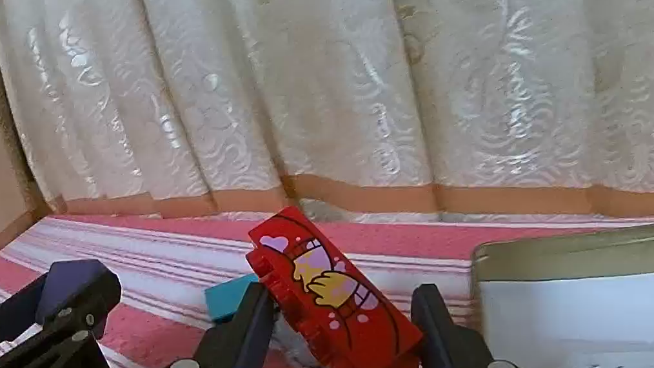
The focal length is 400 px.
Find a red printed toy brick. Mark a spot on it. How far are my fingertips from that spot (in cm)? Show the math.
Where the fingertips would meet: pixel (343, 300), depth ≈ 12.9 cm
Red printed toy brick: pixel (347, 321), depth ≈ 9.9 cm
Forward = object depth − fingertip depth = 9.9 − 12.9 = -3.0 cm
Right of the fingertips ≈ 0.1 cm
Down from the fingertips ≈ -0.3 cm
Distance = √(forward² + right² + down²) = √((-3.0)² + 0.1² + (-0.3)²) = 3.0 cm
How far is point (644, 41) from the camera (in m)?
0.245
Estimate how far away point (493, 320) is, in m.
0.233
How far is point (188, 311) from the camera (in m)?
0.305
